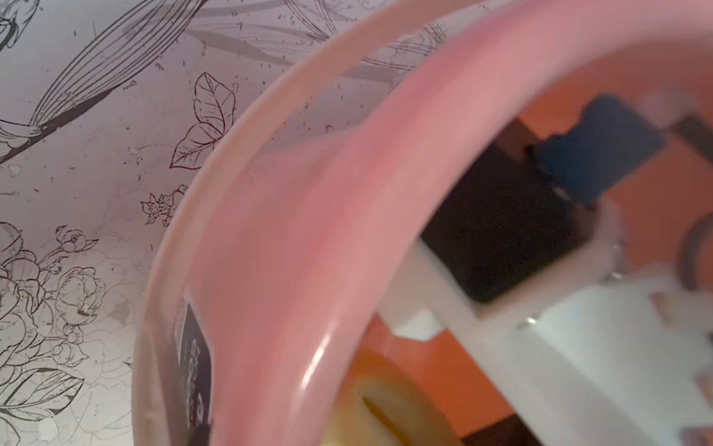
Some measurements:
Which of the point at x=169, y=59 and the point at x=514, y=29 is at the front, depth-wise?
Answer:
The point at x=514, y=29
Compare the depth of the point at x=37, y=419 and the point at x=127, y=15. Which is farther?
Answer:
The point at x=127, y=15
Along the viewing direction, how far away is the point at x=57, y=14?
Answer:
24.0 centimeters
Between the point at x=37, y=419 and the point at x=57, y=14, what's the distance?
Answer:
23.5 centimeters
